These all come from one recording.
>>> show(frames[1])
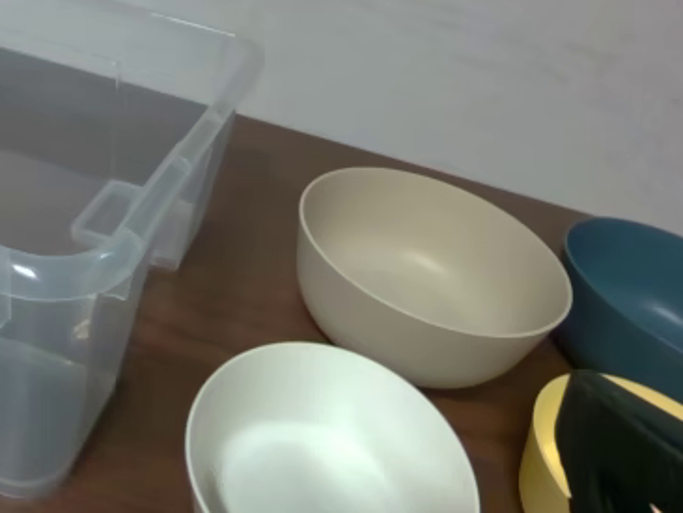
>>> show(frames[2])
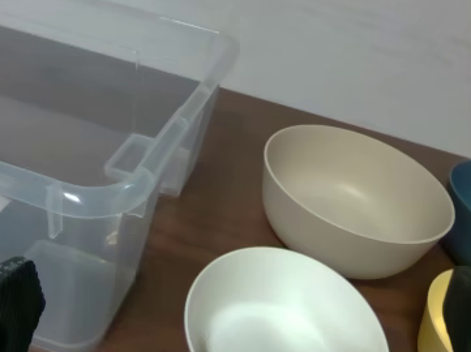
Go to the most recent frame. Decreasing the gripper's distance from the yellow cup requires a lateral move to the right.
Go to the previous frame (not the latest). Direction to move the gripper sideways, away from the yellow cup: left.
